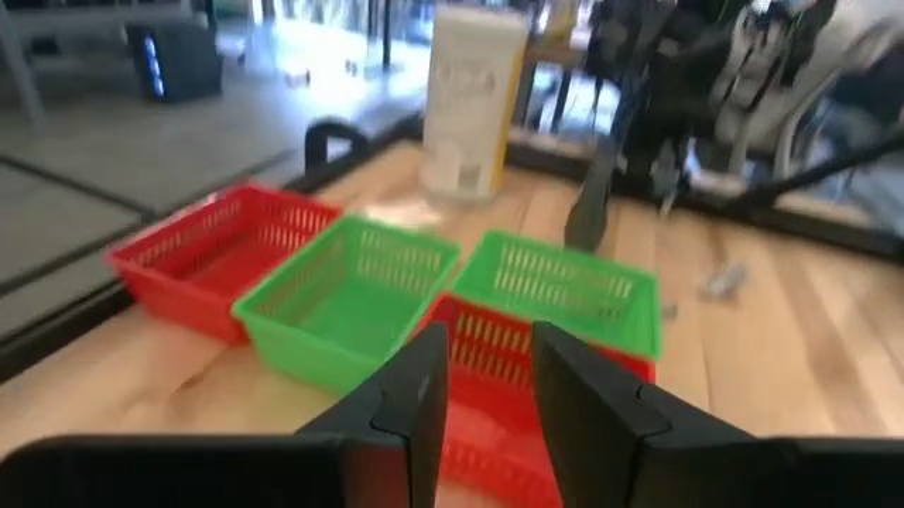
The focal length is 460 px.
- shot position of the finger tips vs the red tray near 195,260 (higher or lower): lower
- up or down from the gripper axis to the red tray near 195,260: down
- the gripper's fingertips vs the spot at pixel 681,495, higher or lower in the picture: higher
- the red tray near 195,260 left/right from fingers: 241 millimetres left
